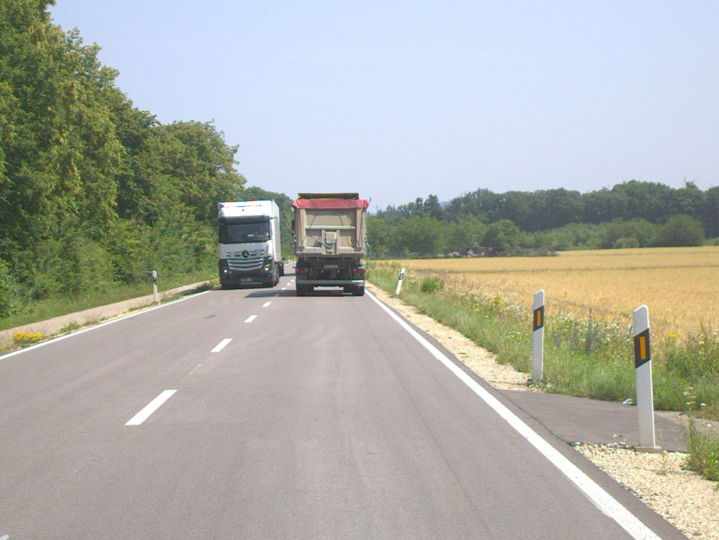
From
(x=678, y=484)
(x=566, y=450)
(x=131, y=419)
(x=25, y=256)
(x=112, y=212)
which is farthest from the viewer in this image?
(x=112, y=212)

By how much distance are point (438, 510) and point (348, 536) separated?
1.01 metres

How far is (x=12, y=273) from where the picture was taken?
54.2 metres

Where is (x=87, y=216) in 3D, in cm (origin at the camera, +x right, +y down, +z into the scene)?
(-1034, -201, 6879)

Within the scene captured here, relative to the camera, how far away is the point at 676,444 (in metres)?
15.2

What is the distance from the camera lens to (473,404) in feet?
59.5

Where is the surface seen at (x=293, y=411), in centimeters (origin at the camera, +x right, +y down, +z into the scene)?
(-63, 134, 1727)

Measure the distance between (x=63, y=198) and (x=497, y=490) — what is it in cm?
5297

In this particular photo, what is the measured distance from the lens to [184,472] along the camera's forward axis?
1247 cm

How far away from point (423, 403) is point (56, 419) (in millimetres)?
3786

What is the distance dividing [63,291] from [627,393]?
156 ft

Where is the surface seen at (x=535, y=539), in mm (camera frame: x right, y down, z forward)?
(931, 1417, 9589)

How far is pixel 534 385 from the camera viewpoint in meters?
21.0

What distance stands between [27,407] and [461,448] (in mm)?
5975

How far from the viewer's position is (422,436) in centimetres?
1502

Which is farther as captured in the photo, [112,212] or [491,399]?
[112,212]

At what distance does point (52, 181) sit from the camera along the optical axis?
210 ft

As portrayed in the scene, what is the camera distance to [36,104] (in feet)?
194

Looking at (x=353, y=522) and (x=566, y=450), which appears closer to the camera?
(x=353, y=522)

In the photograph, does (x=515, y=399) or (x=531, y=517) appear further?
(x=515, y=399)

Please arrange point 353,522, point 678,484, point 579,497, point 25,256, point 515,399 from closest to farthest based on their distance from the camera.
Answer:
point 353,522
point 579,497
point 678,484
point 515,399
point 25,256

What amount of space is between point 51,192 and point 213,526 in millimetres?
54998

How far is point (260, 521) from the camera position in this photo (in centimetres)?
1027
